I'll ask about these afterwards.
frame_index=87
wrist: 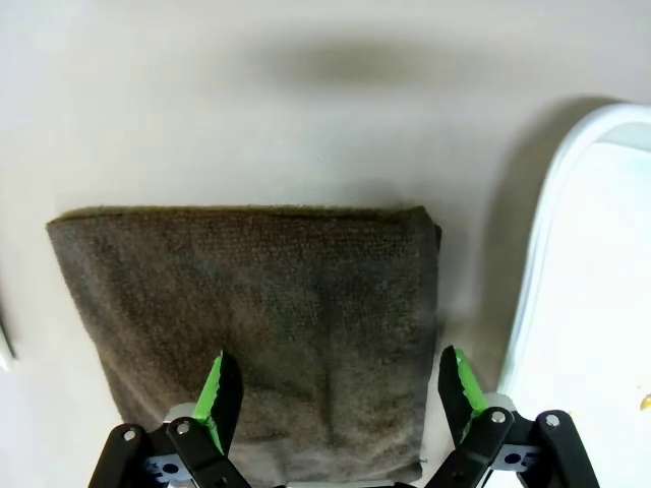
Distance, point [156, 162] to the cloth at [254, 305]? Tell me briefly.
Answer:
About 69 millimetres apart.
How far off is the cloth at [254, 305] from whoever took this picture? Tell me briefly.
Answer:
About 142 millimetres.
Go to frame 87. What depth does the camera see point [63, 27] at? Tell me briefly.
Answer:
113 millimetres.
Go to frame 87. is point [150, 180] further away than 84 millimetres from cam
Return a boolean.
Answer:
true
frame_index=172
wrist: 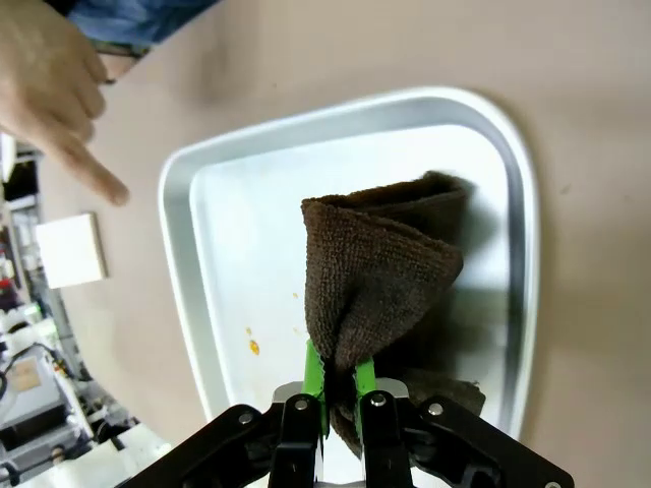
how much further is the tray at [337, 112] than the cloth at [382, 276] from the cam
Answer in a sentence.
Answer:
It's 70 millimetres deeper.
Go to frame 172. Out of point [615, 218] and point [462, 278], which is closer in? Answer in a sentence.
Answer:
Pretty sure it's point [615, 218].
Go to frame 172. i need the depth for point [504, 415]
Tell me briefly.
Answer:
188 millimetres or so.
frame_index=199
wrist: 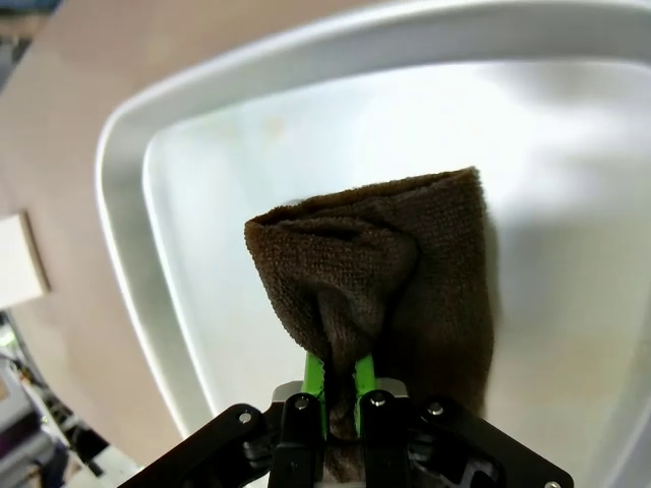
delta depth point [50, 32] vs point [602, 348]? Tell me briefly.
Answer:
102 millimetres behind.
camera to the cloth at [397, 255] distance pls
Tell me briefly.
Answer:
Estimated at 114 millimetres.
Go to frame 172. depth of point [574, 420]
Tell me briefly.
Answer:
166 millimetres, roughly.
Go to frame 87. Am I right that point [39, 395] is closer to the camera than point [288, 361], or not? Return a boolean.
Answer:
false
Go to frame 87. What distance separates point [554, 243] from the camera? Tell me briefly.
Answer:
Looks like 132 millimetres.
